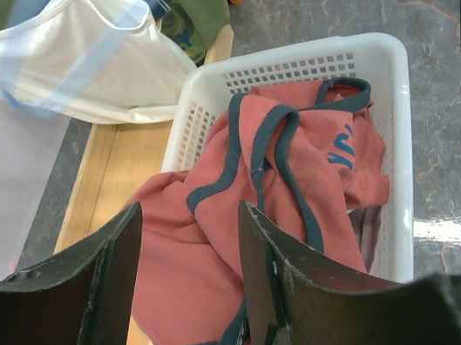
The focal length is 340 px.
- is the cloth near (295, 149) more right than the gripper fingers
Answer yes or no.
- Yes
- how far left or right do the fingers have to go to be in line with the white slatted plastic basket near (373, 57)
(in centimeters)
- Roughly 19.5 cm right.
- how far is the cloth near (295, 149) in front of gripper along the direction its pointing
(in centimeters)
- The cloth near (295, 149): 13.6 cm.
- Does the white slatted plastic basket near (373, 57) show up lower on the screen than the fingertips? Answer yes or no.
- No.
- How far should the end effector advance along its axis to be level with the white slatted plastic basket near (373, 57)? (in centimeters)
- It's 24.1 cm.
